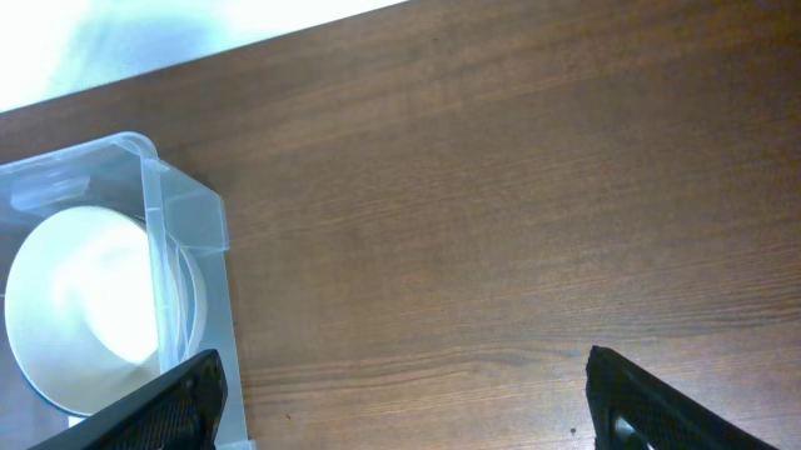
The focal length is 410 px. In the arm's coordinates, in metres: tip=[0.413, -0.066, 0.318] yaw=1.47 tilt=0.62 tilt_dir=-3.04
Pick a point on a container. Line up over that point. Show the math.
Container: pixel (107, 173)
Where the gripper would land: (443, 315)
Error right in the image: about -0.317 m
Error up in the image: about 0.133 m
Image right, in the arm's axes = (cos(yaw), sin(yaw)) = (cos(1.47), sin(1.47)) = (0.101, 0.995)
Image up, in the arm's axes = (-sin(yaw), cos(yaw)) = (-0.995, 0.101)
Move = error right * image right + error up * image up = -0.317 * (0.101, 0.995) + 0.133 * (-0.995, 0.101) = (-0.164, -0.302) m
Target = tip + move = (0.413, -0.066) + (-0.164, -0.302) = (0.249, -0.368) m
Distance to move = sqrt((-0.164)^2 + (-0.302)^2) = 0.344 m
Lined up to begin with (within 0.02 m)? 0.344 >= 0.02, so no
